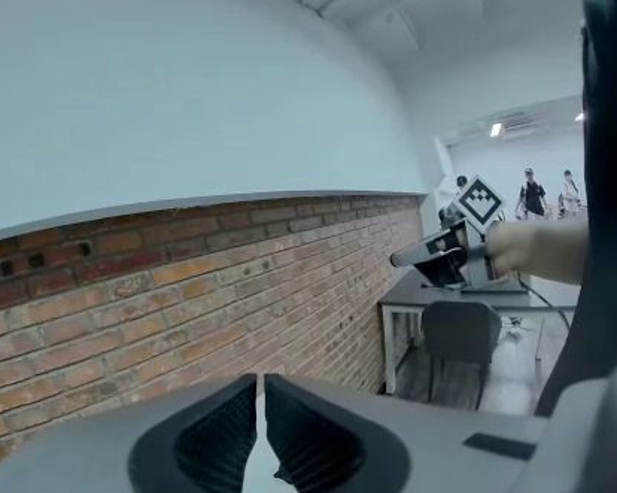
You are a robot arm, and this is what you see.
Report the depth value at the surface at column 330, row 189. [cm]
91.5 cm
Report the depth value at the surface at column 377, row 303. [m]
1.502 m
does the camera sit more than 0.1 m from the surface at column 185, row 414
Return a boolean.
false
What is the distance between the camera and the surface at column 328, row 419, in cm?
6.6 cm
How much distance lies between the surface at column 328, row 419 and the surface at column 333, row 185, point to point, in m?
0.925 m
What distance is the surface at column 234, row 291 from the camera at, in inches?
26.8 in
